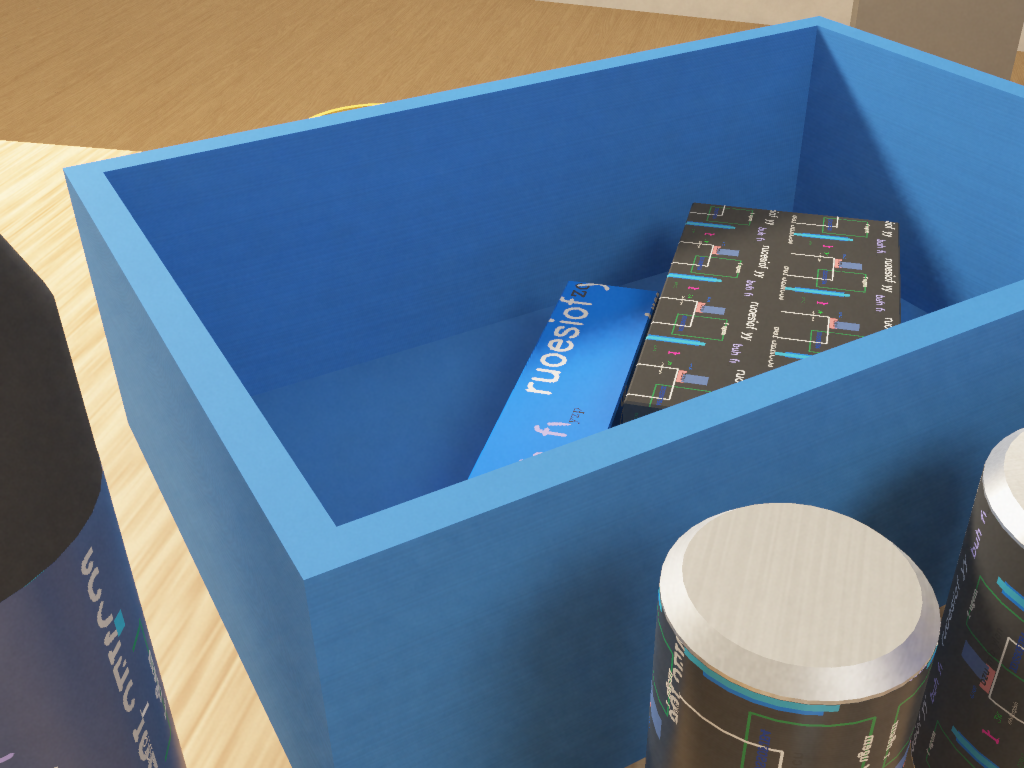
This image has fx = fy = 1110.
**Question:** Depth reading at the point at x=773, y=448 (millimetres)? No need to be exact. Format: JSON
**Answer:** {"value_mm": 297}

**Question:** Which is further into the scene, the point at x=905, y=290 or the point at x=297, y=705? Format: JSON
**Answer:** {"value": "point at x=905, y=290"}

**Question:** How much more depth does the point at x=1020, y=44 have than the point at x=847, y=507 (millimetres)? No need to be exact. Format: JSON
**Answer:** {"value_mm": 3123}

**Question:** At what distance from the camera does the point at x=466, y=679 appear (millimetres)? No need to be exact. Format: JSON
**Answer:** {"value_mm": 280}

